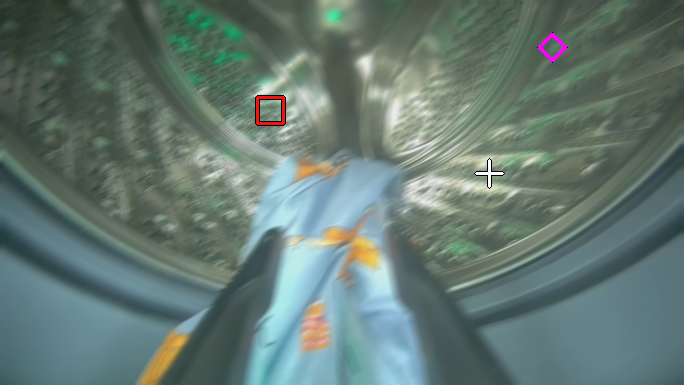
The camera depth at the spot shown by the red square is 325 millimetres.
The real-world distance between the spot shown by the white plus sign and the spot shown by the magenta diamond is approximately 131 millimetres.
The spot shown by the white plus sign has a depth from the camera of 278 millimetres.
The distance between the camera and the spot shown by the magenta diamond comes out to 239 millimetres.
